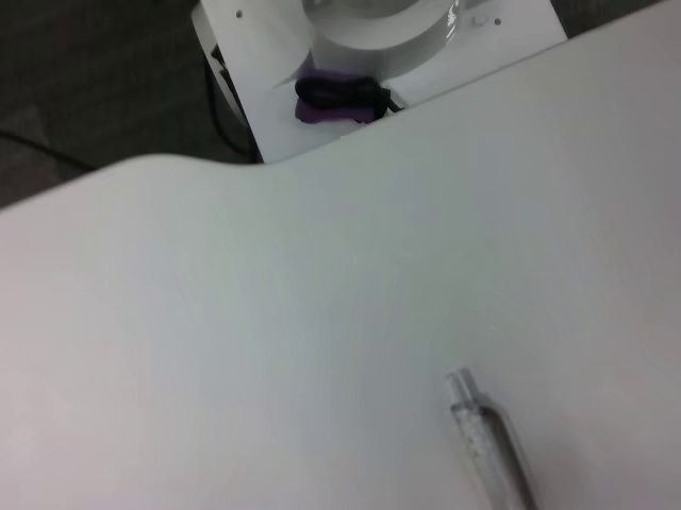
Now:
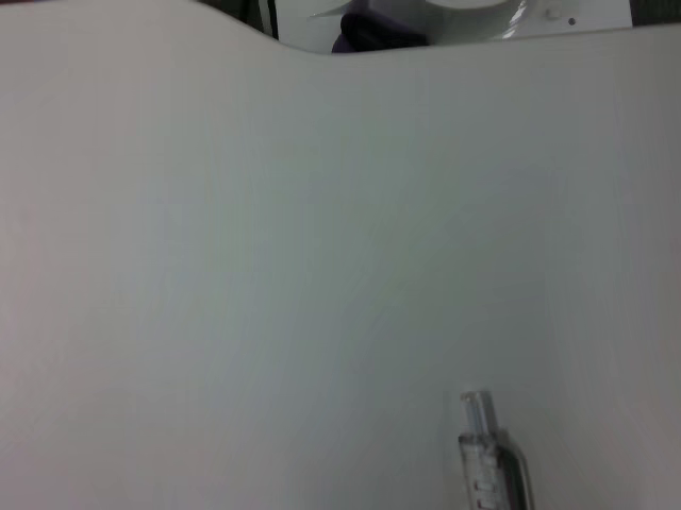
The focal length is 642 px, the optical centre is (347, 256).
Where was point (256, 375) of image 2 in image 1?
[291, 406]
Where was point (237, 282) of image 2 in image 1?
[257, 342]
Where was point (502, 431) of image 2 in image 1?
[483, 395]
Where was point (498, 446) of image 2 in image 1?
[481, 407]
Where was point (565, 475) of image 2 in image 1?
[538, 413]
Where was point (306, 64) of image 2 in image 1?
[261, 170]
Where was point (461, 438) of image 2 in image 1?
[453, 407]
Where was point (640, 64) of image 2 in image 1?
[501, 96]
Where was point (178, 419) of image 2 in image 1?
[243, 455]
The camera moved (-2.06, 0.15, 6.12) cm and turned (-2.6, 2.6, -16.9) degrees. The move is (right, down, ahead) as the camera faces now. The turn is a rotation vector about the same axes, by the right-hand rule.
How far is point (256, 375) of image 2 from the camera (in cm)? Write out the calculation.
Match in image 1: (291, 406)
Lens distortion: small
With the camera's turn undone = (291, 406) rotated by (2.6, -2.6, 16.9) degrees = (226, 350)
Shift in x = 226 - 256 = -30 px
Pixels from centre = 226 - 347 = -121 px
Depth = (focal length × move right - pixels from centre × move ahead) / shift = (642 × (-2.06) - (-121) × 6.12) / (-30) = (-1322.52 - (-740.52)) / (-30) = -582 / (-30) = 19.4 cm
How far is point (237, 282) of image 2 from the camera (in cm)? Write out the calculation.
Match in image 1: (257, 342)
Lens distortion: small
With the camera's turn undone = (257, 342) rotated by (2.6, -2.6, 16.9) degrees = (211, 279)
Shift in x = 211 - 237 = -26 px
Pixels from centre = 211 - 347 = -136 px
Depth = (focal length × move right - pixels from centre × move ahead) / shift = (642 × (-2.06) - (-136) × 6.12) / (-26) = (-1322.52 - (-832.32)) / (-26) = -490.2 / (-26) = 18.9 cm
